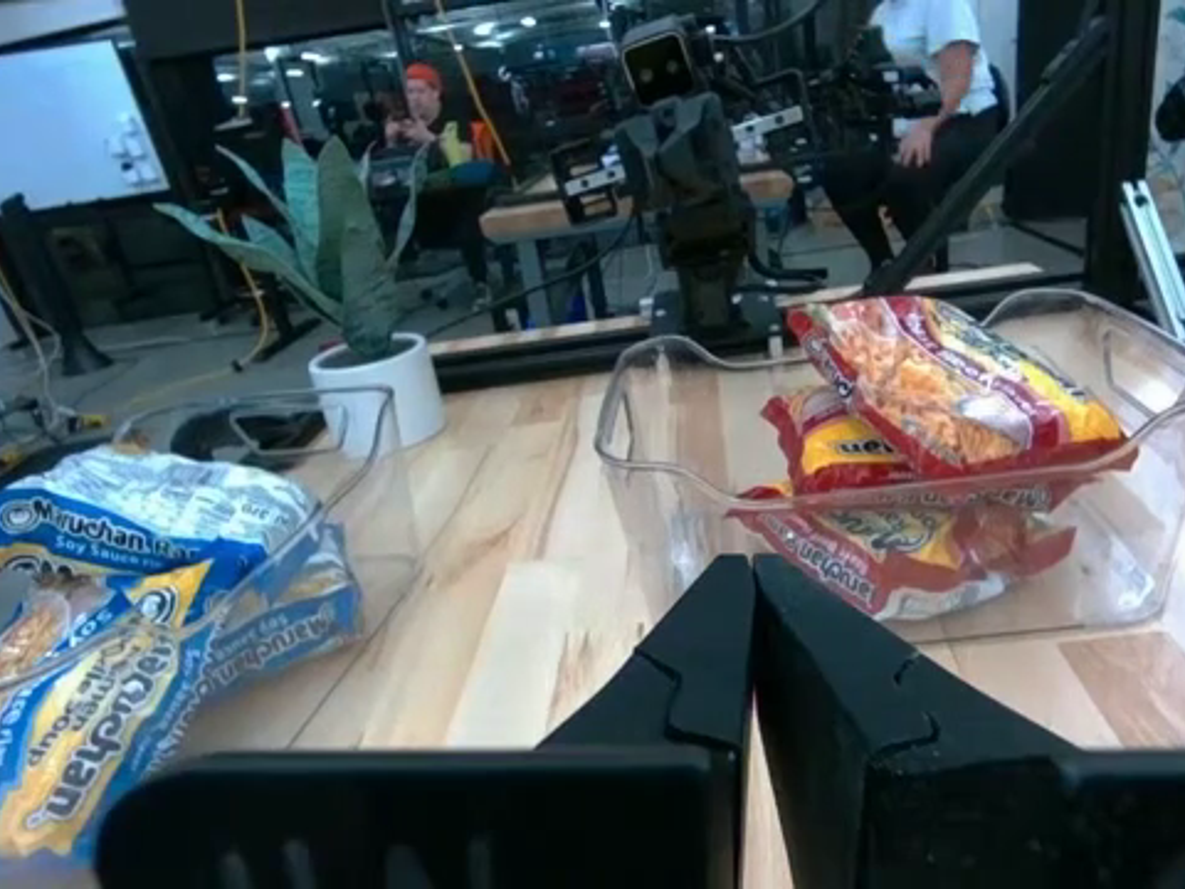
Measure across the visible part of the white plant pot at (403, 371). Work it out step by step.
Real span ~ 9.4 cm
Edges: (323, 411), (434, 377)
Span in pixels = sqrt((434 - 323)**2 + (411 - 377)**2) = 116 px
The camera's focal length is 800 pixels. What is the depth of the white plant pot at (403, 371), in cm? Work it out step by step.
Distance from the camera = focal length * real span / span in pixels = 800 * 9.4 / 116 = 64.8 cm
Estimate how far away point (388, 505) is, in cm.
46.8
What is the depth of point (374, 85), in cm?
440.9
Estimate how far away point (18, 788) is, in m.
0.30
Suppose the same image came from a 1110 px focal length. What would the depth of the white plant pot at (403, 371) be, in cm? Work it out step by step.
Distance from the camera = focal length * real span / span in pixels = 1110 * 9.4 / 116 = 89.9 cm
